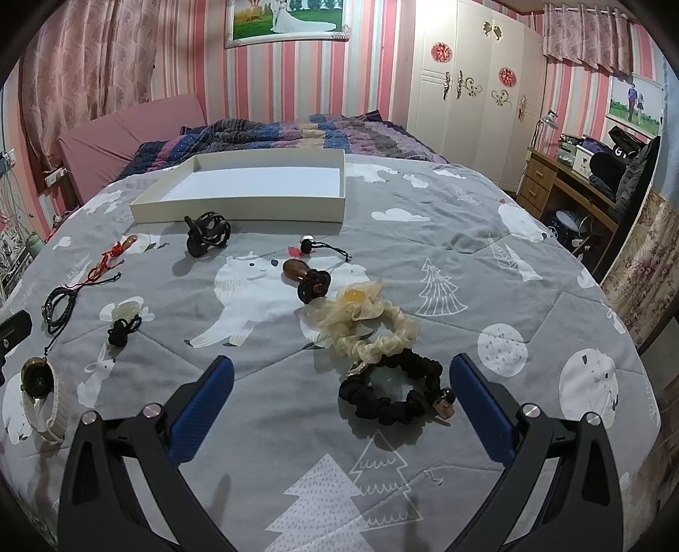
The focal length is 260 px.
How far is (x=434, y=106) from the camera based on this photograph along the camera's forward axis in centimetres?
194.6

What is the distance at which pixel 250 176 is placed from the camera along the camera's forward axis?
441mm

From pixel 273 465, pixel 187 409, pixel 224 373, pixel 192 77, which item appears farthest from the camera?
pixel 192 77

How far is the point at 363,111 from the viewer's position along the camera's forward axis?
98.73 inches

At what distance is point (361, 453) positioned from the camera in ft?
0.433

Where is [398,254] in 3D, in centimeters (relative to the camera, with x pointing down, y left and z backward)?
(-2.7, -6.4, -28.1)

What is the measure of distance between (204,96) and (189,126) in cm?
52.2

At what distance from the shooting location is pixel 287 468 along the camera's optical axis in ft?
0.395

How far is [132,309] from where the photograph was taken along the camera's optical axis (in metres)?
0.189

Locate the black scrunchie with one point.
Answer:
(394, 392)

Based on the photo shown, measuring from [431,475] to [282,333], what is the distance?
148 millimetres

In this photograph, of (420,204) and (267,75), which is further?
(267,75)

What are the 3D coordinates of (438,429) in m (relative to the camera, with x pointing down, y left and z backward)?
(0.099, -0.064, -0.143)

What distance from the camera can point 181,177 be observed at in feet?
1.401

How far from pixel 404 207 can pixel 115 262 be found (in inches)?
16.34

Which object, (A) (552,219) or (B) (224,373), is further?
(A) (552,219)

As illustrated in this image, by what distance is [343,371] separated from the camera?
17.7 cm

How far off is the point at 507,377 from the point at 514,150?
3.047 metres
